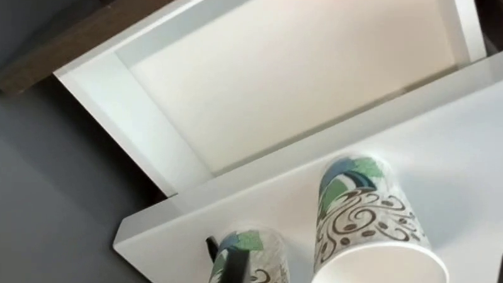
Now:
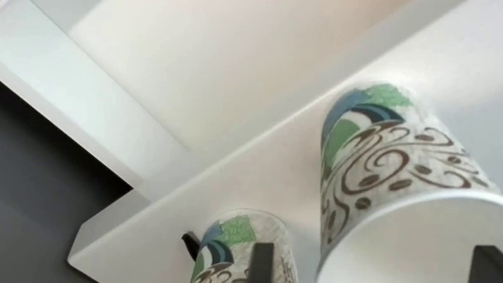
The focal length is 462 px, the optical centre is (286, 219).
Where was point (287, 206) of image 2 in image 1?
[287, 228]
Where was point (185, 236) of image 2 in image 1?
[208, 239]
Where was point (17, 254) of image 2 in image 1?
[76, 238]
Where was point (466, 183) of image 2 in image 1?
[406, 237]
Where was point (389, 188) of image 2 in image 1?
[361, 234]
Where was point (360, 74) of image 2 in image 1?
[352, 146]
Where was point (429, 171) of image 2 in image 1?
[386, 227]
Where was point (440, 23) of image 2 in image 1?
[410, 122]
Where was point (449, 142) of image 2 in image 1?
[402, 207]
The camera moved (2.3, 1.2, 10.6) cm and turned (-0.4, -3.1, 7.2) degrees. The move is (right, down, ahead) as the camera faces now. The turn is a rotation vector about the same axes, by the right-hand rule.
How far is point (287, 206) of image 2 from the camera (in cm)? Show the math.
In image 1: (287, 228)
Lens distortion: small
Corrected for the turn = (287, 228) rotated by (0.4, 3.1, -7.2) degrees = (313, 223)
Parallax in x = 313 - 287 = 26 px
Pixels from centre = 313 - 286 = 27 px
Depth = (focal length * move right - pixels from centre * move ahead) / parallax = (462 * 2.3 - 27 * 10.6) / 26 = (1062.6 - 286.2) / 26 = 776.4 / 26 = 29.9 cm
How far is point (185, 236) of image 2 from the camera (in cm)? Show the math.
In image 1: (208, 239)
Lens distortion: small
Corrected for the turn = (208, 239) rotated by (0.4, 3.1, -7.2) degrees = (236, 244)
Parallax in x = 236 - 185 = 51 px
Pixels from centre = 236 - 286 = -50 px
Depth = (focal length * move right - pixels from centre * move ahead) / parallax = (462 * 2.3 - (-50) * 10.6) / 51 = (1062.6 - (-530)) / 51 = 1592.6 / 51 = 31.2 cm
